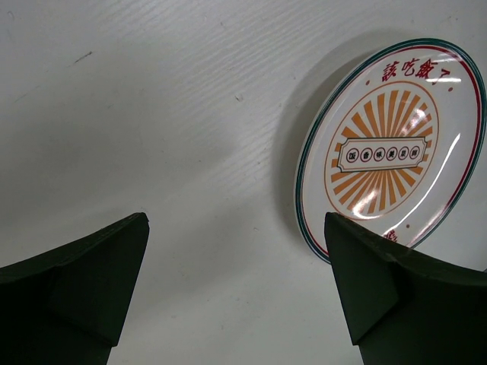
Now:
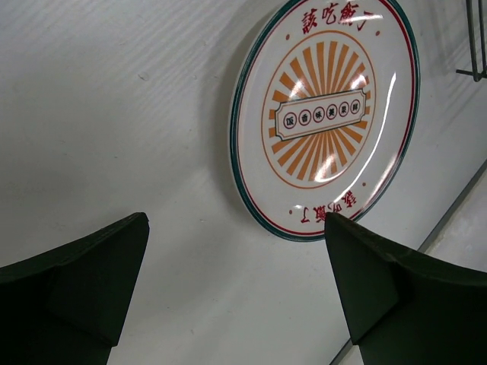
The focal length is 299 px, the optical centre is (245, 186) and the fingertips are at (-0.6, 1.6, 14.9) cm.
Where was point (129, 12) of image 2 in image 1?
[241, 44]
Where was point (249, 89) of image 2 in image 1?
[325, 122]
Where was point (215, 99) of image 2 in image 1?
[291, 126]
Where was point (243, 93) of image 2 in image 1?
[320, 124]
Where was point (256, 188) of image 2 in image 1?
[310, 210]
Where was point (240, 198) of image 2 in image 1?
[296, 216]
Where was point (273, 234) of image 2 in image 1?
[316, 255]
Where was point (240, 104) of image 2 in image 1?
[316, 133]
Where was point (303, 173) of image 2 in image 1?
[353, 205]
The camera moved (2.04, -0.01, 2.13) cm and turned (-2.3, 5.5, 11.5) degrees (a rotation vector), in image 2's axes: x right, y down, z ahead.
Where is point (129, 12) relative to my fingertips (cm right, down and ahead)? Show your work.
Same point in image 1: (241, 44)
Lens distortion: small
Corrected for the turn = (241, 44) rotated by (2.3, -5.5, -11.5) degrees = (182, 34)
Shift in x = 182 - 129 = 53 px
Pixels from centre = 182 - 245 = -63 px
Depth = (focal length × move right - pixels from centre × move ahead) / shift = (299 × 2.04 - (-63) × 2.13) / 53 = (609.96 - (-134.19)) / 53 = 744.15 / 53 = 14.0 cm
Right of the camera ≈ -5.5 cm
Down from the camera ≈ -8.3 cm
From the fingertips = (right, down, depth) - fingertips = (-5.5, -8.3, 14.0) - (-0.6, 1.6, 14.9) = (-4.9, -9.9, -0.9) cm
Between the fingers? no
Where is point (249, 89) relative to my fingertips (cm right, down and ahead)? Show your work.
Same point in image 1: (325, 122)
Lens distortion: small
Corrected for the turn = (325, 122) rotated by (2.3, -5.5, -11.5) degrees = (280, 99)
Shift in x = 280 - 249 = 31 px
Pixels from centre = 280 - 245 = 35 px
Depth = (focal length × move right - pixels from centre × move ahead) / shift = (299 × 2.04 - 35 × 2.13) / 31 = (609.96 - 74.55) / 31 = 535.41 / 31 = 17.3 cm
Right of the camera = (x - centre x) × depth / focal length = (249 - 245) × 17.3 / 299 = 0.2 cm
Down from the camera = (y - centre y) × depth / focal length = (89 - 186) × 17.3 / 299 = -5.6 cm
From the fingertips = (right, down, depth) - fingertips = (0.2, -5.6, 17.3) - (-0.6, 1.6, 14.9) = (0.8, -7.2, 2.4) cm
Between the fingers? no
